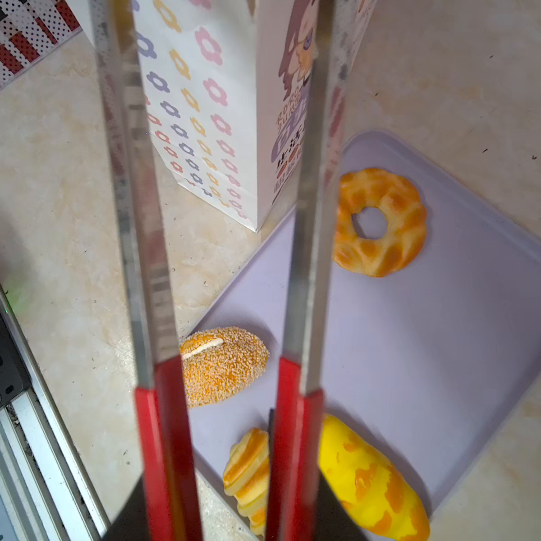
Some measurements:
**Report the depth value at the white paper bag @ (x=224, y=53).**
11.7 centimeters

**Tell me the up/down offset of the white paper bag relative to the end effector's line of sight in the wrist image.**
10.3 centimeters up

